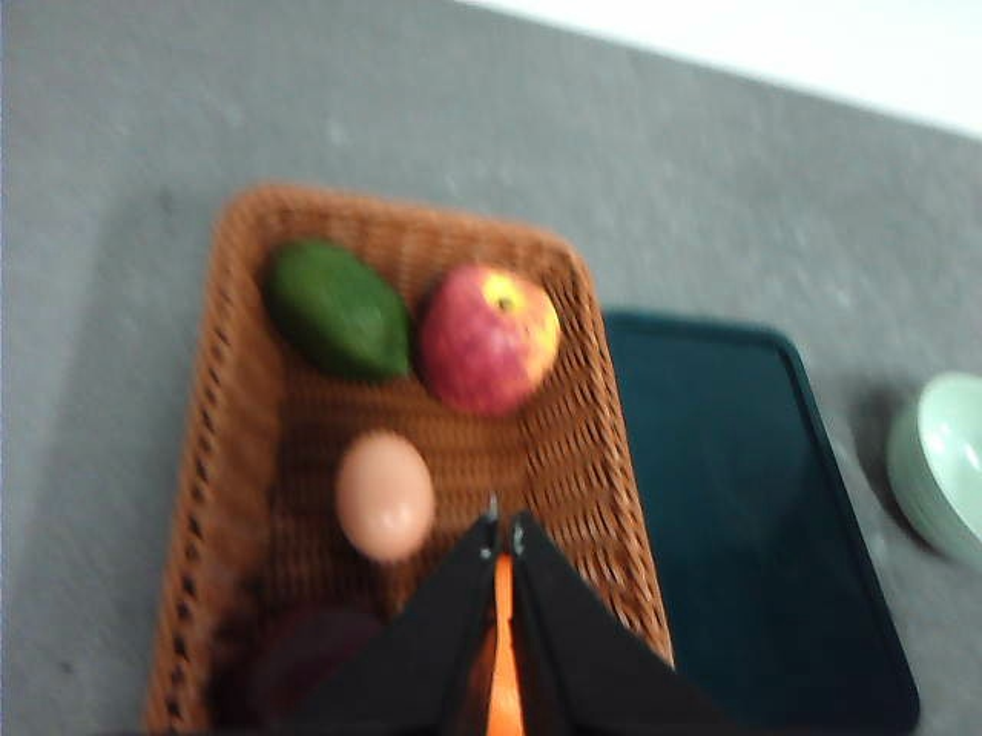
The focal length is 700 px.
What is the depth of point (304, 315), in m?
0.330
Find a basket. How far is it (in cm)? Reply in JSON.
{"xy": [261, 551], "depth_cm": 30.8}
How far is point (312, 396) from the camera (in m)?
0.356
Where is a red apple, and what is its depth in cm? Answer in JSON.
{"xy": [488, 333], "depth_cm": 32.9}
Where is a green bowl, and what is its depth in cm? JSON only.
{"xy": [936, 437], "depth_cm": 49.9}
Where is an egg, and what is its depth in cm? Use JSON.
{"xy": [384, 489], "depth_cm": 30.3}
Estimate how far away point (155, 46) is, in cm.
45.4
